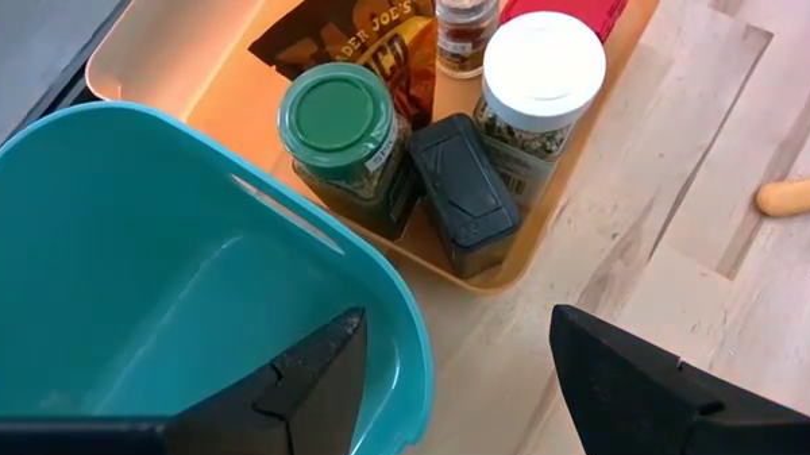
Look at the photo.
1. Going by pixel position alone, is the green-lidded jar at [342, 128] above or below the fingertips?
above
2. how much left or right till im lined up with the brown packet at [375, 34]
left by 3.0 centimetres
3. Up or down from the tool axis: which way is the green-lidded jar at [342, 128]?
up
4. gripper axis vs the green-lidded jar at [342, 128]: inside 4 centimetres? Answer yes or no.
no
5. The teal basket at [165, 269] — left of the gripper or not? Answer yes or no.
yes
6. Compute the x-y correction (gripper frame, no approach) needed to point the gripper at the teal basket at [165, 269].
left by 16.0 centimetres and down by 4.4 centimetres
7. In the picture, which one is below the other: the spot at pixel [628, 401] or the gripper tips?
the spot at pixel [628, 401]
